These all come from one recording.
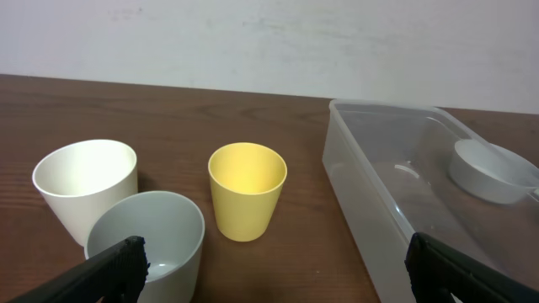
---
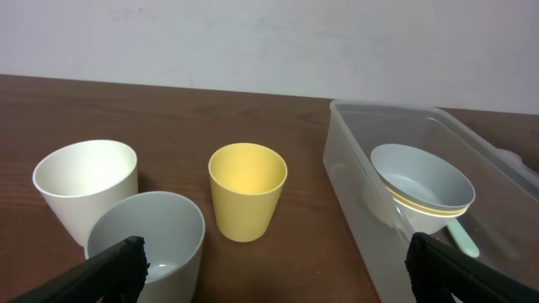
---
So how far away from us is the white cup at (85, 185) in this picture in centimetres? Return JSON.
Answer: {"estimate_cm": 26.9}
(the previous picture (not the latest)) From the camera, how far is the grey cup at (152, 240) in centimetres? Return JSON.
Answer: {"estimate_cm": 24.1}
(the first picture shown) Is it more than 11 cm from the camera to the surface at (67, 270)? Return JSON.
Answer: {"estimate": true}
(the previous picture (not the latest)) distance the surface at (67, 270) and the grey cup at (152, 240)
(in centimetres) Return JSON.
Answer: {"estimate_cm": 8.3}
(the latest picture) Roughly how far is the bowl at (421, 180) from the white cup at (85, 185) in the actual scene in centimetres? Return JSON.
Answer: {"estimate_cm": 39.9}
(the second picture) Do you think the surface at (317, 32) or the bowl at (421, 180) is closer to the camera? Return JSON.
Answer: {"estimate": "bowl at (421, 180)"}
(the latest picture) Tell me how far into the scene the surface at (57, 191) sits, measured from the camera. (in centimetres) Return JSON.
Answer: {"estimate_cm": 24.3}
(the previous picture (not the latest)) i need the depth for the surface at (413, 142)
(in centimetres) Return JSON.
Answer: {"estimate_cm": 42.6}
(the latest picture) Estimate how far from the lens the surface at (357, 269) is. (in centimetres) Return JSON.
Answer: {"estimate_cm": 28.4}
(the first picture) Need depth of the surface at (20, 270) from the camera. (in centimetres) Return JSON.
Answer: {"estimate_cm": 23.8}
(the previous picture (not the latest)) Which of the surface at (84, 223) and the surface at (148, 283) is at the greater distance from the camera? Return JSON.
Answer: {"estimate": "surface at (84, 223)"}
